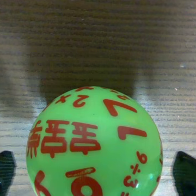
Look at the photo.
Looking at the wrist camera feed, what's the up/down separation between the green ball located at (95, 141) and the gripper's pointing line?
Options: 3.0cm up | 3.0cm down
3.0cm up
